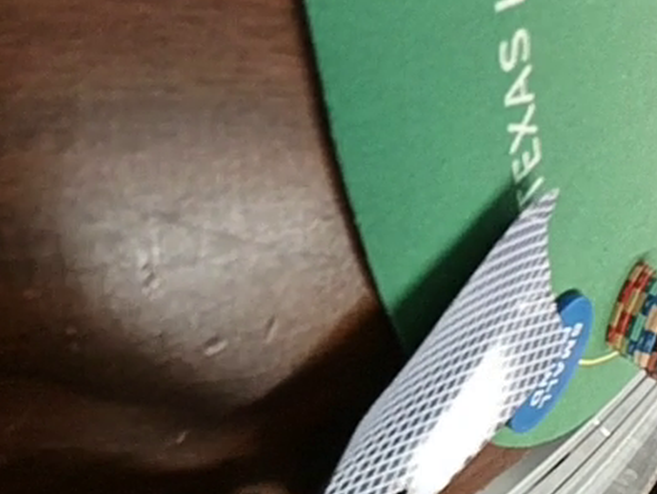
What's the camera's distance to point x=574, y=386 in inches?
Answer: 8.0in
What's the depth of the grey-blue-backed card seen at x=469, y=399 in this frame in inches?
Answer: 4.8in
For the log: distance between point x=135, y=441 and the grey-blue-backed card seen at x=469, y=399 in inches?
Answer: 3.0in
